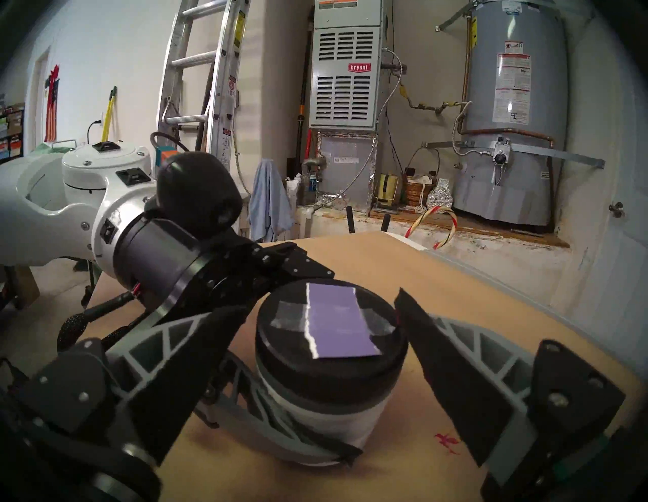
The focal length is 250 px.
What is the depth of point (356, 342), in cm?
10.3
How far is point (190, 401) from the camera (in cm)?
7.1
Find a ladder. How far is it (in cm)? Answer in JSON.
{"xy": [219, 112], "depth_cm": 105.1}
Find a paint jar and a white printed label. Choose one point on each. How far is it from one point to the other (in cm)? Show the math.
Paint jar: at (338, 396), depth ~ 9.1 cm
White printed label: at (336, 159), depth ~ 146.8 cm
Difference in the image plane ~ 58.5 cm
Depth difference = 146.8 - 9.1 = 137.7 cm
Straight-line distance = sqrt(difference in the image plane**2 + depth difference**2) = sqrt(58.5**2 + 137.7**2) = 149.6 cm
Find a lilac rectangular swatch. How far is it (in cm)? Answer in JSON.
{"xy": [336, 332], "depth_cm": 10.7}
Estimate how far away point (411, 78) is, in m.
1.65
